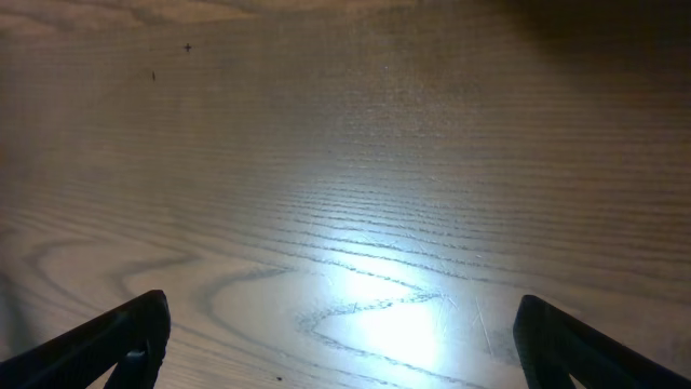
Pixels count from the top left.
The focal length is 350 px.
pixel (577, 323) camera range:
8 cm.
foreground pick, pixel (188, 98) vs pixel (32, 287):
Pixel (188, 98).
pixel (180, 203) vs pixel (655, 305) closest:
Pixel (655, 305).
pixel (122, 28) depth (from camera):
26 cm.
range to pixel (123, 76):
27 cm.
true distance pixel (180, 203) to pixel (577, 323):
28 cm.
